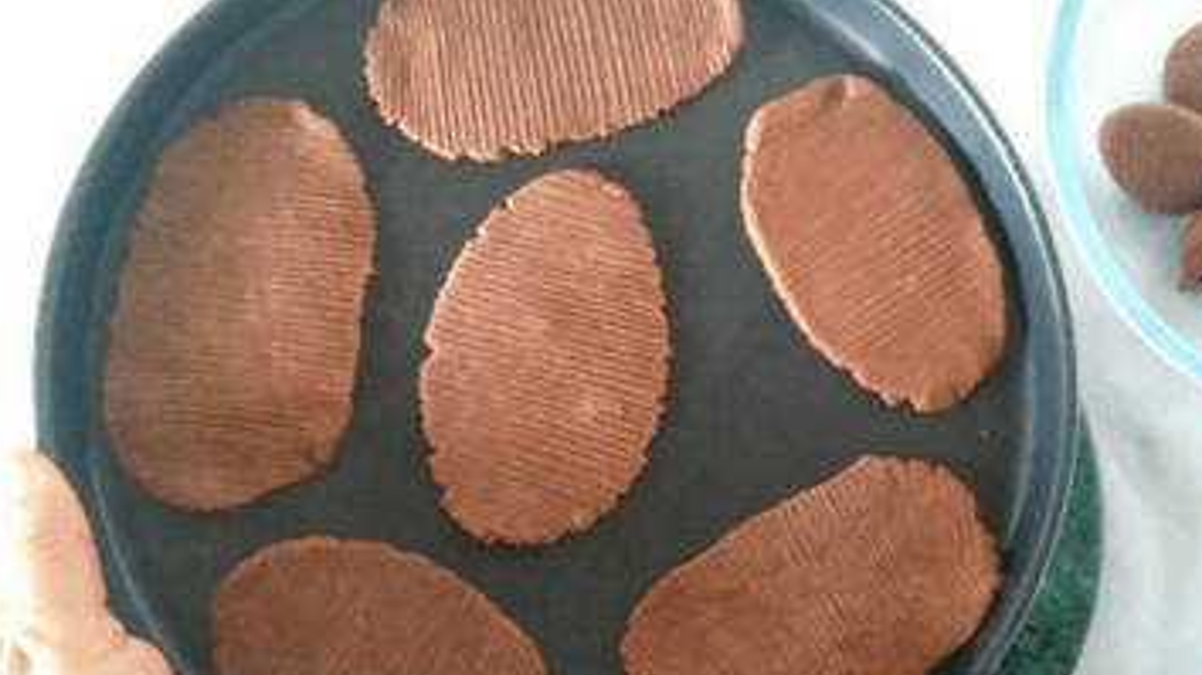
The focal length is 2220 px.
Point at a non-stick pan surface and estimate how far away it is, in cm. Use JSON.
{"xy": [711, 384], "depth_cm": 57.7}
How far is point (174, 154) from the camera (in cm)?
57.3
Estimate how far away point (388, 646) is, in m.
0.566
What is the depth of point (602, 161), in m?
0.580
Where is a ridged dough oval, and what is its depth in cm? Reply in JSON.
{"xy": [239, 306], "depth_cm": 57.0}
